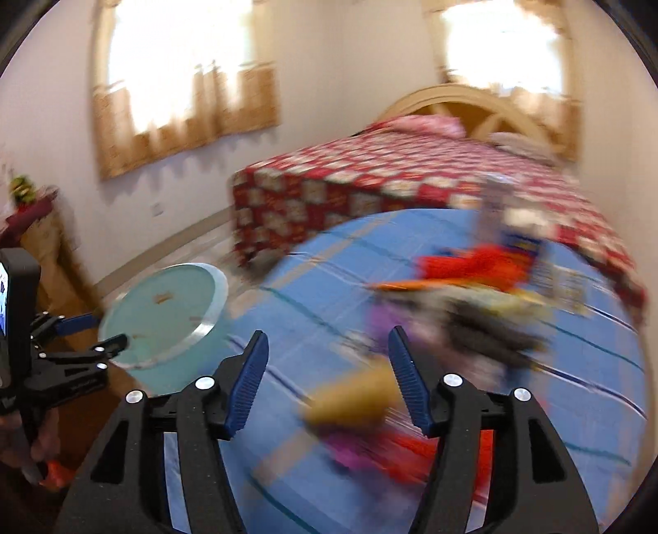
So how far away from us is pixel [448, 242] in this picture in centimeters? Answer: Around 38.1 cm.
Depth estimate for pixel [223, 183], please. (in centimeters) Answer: Its depth is about 185.2 cm.
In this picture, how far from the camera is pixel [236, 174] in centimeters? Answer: About 105.8 cm.
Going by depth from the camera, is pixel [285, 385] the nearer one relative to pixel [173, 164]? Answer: yes
